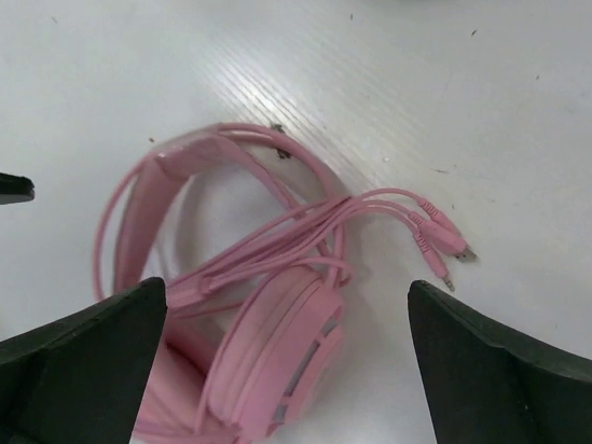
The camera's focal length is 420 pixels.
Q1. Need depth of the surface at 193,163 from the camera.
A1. 30.8 centimeters

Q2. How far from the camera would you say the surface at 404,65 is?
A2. 29.2 centimeters

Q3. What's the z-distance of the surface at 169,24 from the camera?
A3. 34.4 centimeters

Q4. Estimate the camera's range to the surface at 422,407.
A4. 28.2 centimeters

